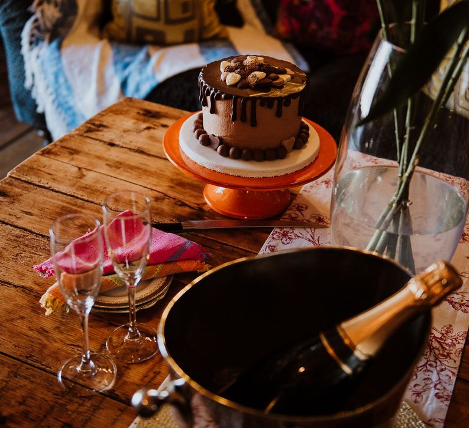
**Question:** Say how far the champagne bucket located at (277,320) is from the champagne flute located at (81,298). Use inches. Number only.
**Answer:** 7.4

